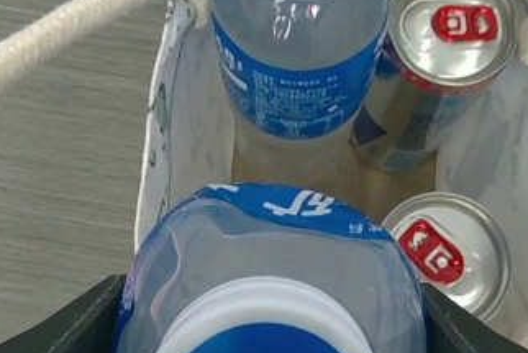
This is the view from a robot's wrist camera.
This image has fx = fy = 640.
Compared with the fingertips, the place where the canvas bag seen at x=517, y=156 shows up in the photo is higher.
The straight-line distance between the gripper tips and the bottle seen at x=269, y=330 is 5.8 cm.
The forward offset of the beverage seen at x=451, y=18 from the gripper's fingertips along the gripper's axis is 13.2 cm.
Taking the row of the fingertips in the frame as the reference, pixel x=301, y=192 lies above it.
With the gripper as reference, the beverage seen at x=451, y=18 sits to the right.
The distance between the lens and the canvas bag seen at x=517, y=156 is 26.1 cm.
